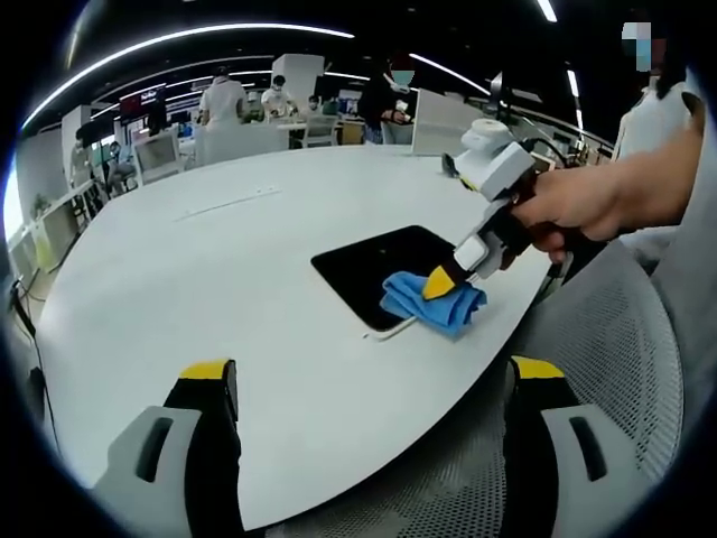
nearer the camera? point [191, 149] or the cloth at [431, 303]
The cloth at [431, 303]

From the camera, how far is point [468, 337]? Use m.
0.260 m

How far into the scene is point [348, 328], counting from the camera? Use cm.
26.4 cm

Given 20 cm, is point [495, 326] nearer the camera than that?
No

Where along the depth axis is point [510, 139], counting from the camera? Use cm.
17.3 cm

